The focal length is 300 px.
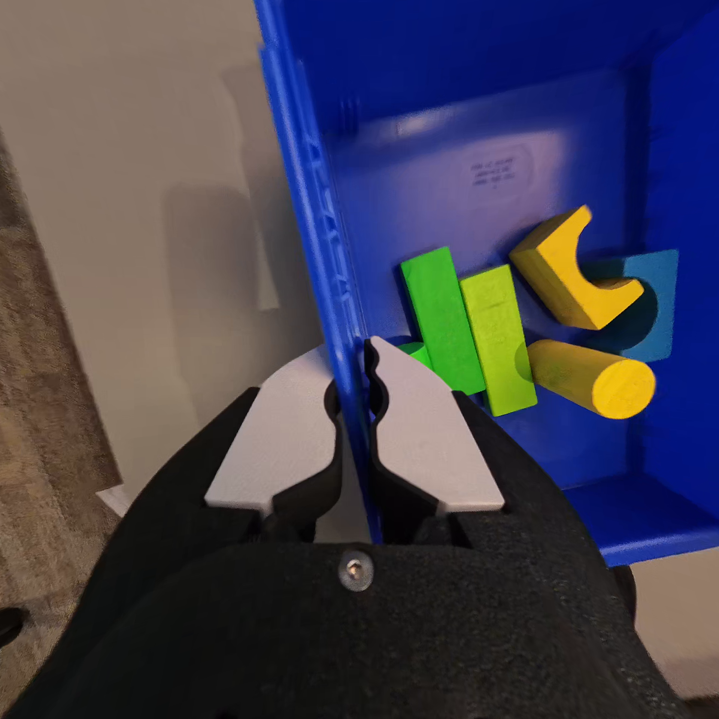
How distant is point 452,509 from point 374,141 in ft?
0.617

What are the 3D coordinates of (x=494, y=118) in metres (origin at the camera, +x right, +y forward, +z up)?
(0.076, 0.170, 0.136)

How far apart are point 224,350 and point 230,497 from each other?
15.1 cm

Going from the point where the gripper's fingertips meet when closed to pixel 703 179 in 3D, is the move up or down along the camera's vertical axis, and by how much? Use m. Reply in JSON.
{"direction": "up", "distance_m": 0.084}

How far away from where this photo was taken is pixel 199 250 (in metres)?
0.183

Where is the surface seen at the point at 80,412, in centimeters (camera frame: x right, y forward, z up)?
(-88.4, 95.5, -16.8)

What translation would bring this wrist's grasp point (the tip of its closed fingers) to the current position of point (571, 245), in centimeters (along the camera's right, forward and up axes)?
(11.1, 1.2, 5.1)

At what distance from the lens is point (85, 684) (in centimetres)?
3.8

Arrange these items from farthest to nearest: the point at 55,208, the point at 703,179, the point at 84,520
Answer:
1. the point at 84,520
2. the point at 55,208
3. the point at 703,179

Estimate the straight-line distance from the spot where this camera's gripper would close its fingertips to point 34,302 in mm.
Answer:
1207

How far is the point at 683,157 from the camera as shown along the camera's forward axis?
16.0 cm

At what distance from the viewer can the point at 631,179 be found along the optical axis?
179mm

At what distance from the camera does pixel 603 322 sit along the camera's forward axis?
16.6cm

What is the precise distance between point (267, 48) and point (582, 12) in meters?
0.140

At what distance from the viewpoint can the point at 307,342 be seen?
198mm

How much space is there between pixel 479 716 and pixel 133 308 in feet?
0.760

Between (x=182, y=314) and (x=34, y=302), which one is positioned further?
(x=34, y=302)

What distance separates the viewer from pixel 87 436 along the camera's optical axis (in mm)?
973

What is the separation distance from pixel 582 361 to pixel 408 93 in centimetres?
16.1

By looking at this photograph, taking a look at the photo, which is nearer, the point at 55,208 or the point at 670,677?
the point at 55,208

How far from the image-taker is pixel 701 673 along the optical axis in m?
0.274

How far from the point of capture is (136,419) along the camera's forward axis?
207mm

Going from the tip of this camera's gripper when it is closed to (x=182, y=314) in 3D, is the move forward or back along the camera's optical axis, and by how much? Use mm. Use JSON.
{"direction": "forward", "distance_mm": 47}

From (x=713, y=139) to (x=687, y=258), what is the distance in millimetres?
56

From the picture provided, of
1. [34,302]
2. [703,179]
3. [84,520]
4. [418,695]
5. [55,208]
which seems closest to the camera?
[418,695]

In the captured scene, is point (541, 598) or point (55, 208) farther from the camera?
point (55, 208)

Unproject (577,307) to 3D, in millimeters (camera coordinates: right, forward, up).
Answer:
(121, 168, 29)
